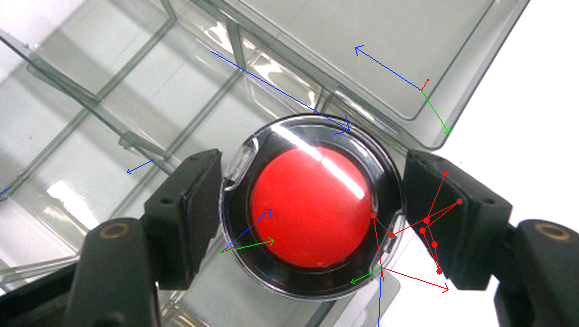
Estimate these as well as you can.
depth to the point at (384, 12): 16.8cm.
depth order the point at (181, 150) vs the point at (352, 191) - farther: The point at (181, 150).
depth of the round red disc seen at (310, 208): 9.3cm.
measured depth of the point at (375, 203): 9.3cm.
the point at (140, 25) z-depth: 16.0cm.
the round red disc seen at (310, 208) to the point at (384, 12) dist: 13.5cm.
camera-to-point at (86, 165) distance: 14.8cm.
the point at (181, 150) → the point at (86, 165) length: 4.8cm.
